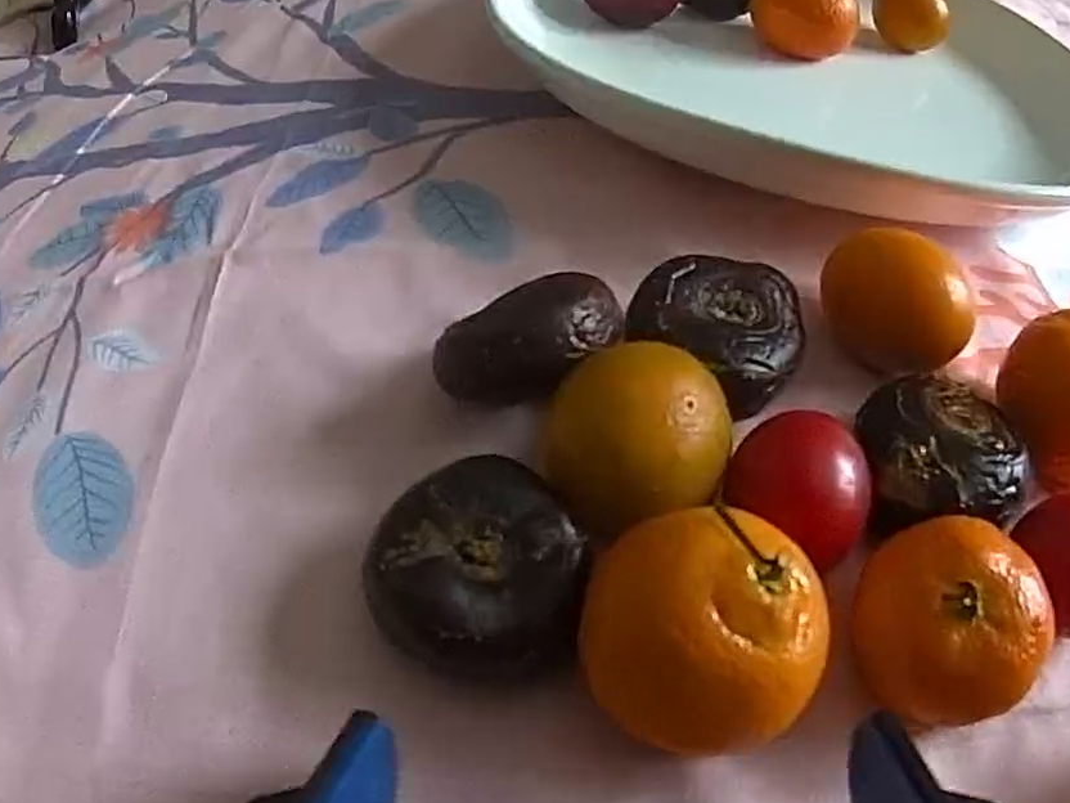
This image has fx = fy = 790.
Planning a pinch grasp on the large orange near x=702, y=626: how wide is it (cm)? Looks like 4 centimetres.
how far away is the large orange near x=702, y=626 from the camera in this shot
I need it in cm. It's roughly 11 centimetres from the lens.
